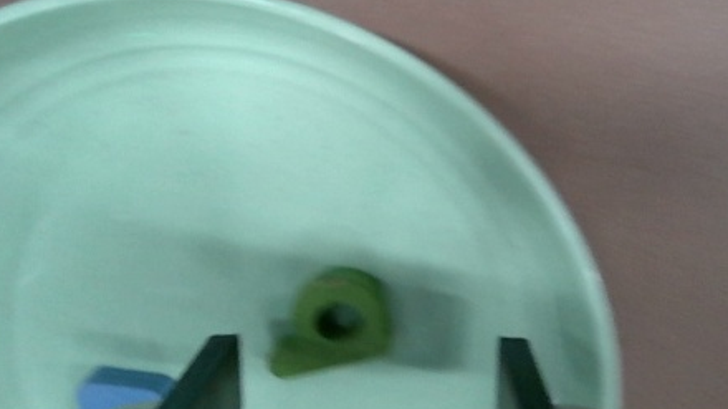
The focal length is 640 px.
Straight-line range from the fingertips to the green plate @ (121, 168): 8.4 cm.
